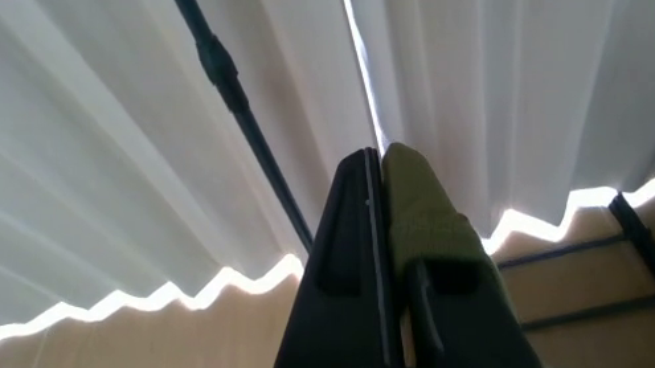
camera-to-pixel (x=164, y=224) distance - 43.6 in
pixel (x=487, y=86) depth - 30.3 in
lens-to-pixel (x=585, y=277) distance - 41.1 in
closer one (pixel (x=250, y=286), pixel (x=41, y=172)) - pixel (x=41, y=172)
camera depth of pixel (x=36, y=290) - 51.0 in
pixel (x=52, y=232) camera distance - 42.0 in
